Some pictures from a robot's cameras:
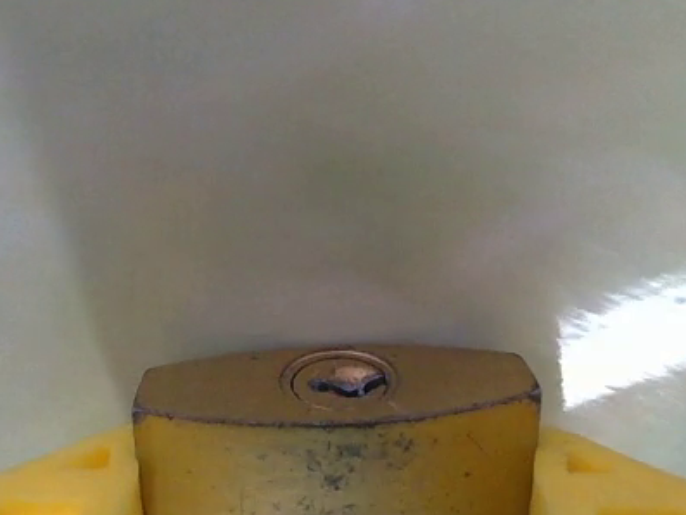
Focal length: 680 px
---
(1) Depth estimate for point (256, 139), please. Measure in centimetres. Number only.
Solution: 8
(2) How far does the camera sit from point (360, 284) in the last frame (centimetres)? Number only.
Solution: 9
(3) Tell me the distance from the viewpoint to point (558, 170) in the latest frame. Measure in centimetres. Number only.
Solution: 8
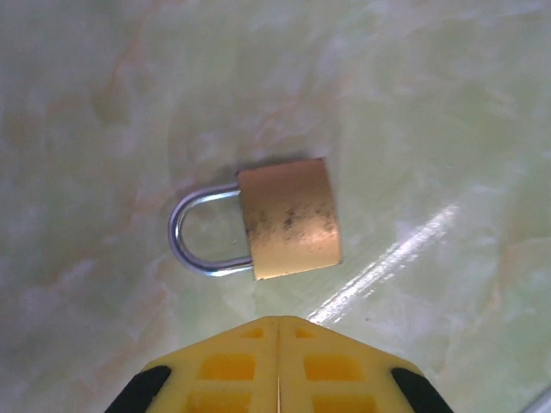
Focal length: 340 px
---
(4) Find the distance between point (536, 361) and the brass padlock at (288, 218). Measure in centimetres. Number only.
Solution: 15
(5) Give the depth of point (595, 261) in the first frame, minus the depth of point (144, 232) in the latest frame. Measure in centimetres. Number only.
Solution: -6
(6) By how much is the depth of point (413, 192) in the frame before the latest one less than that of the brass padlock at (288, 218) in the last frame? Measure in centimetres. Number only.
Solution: 6
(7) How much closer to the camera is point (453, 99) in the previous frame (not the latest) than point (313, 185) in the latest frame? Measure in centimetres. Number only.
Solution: 6
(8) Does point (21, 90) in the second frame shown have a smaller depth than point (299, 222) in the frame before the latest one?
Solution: No
